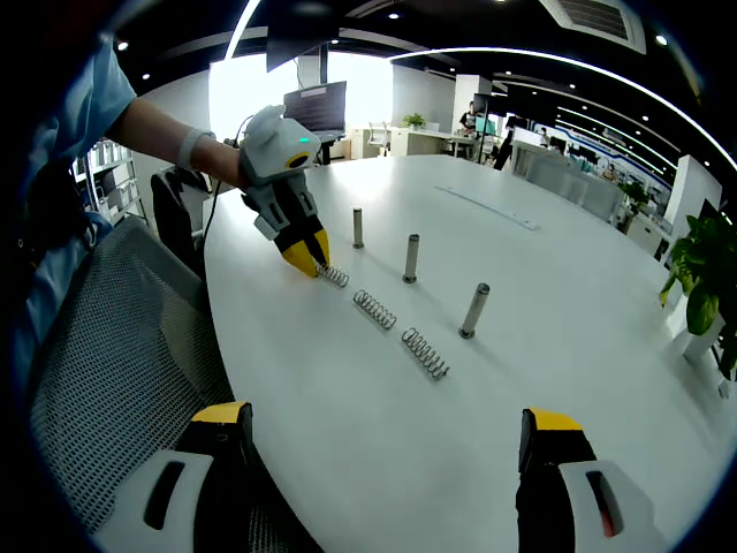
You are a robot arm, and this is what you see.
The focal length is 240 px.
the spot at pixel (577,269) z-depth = 33.4 centimeters.
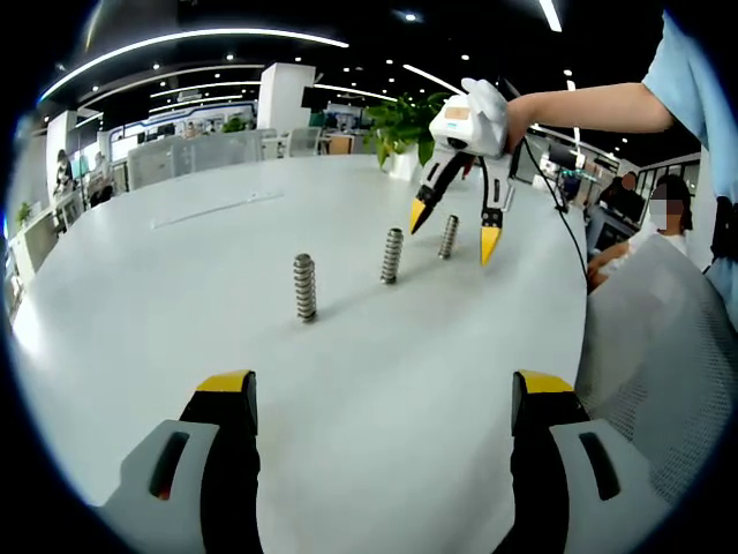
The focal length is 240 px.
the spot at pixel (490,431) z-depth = 12.4 centimeters.
